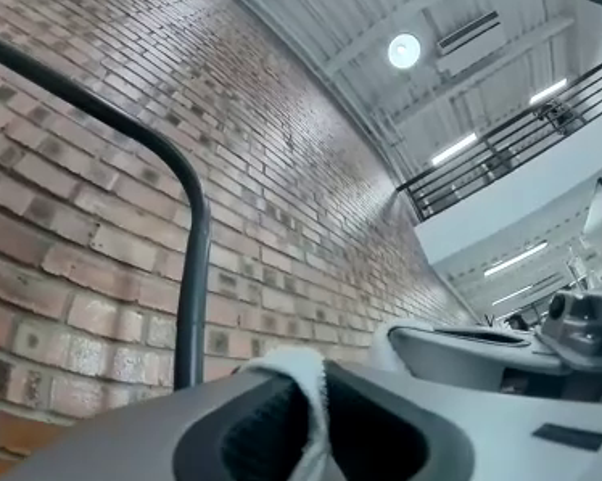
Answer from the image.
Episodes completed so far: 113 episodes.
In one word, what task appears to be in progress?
Grasping
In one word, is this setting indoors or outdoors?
Indoors
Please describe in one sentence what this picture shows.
A tilted, low view shows a dark gripper holding a piece of white fabric above a pale surface, with a brick wall, a curved dark pipe, and a high ceiling with lights and a railed upper level behind it.
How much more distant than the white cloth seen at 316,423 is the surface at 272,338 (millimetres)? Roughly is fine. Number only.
449
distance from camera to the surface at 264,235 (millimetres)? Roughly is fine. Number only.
687
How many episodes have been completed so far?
So far, 113 episodes have been completed.
